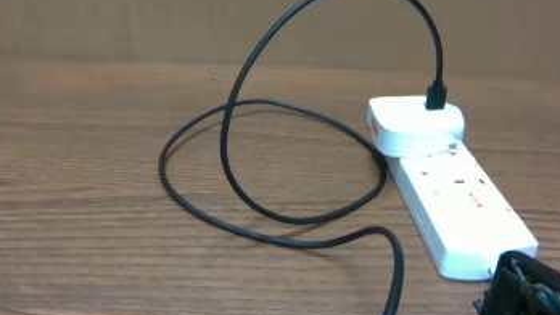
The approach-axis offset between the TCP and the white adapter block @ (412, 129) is 0.276 meters.
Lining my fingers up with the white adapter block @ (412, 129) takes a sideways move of 0.130 meters right.
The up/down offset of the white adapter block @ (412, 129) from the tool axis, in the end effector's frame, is 0.124 meters down.
